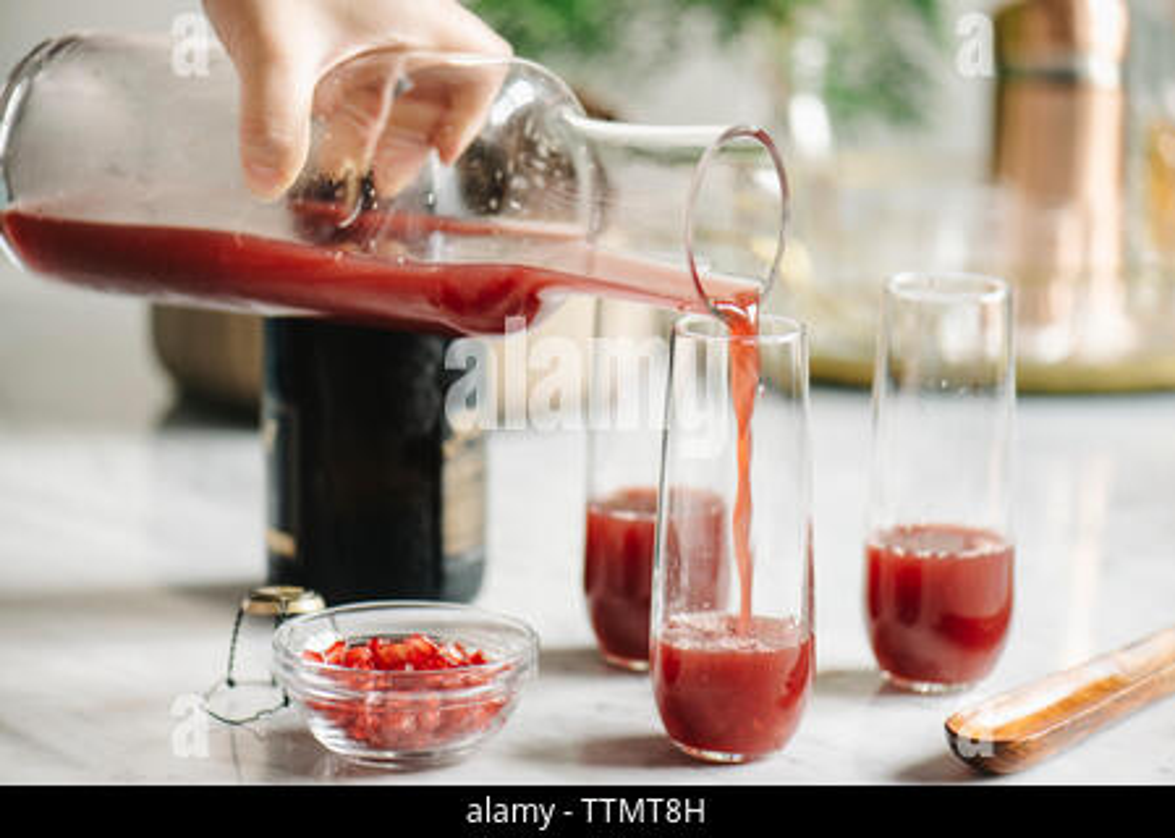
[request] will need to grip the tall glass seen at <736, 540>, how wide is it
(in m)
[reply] approx. 0.052 metres
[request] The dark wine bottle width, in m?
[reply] approx. 0.085 metres
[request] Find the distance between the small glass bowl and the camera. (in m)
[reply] approx. 0.965 metres
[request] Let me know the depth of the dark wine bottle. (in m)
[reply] approx. 1.107 metres
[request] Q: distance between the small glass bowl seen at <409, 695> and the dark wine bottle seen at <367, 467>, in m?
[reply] approx. 0.162 metres
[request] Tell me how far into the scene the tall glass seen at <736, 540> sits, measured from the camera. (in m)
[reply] approx. 0.994 metres
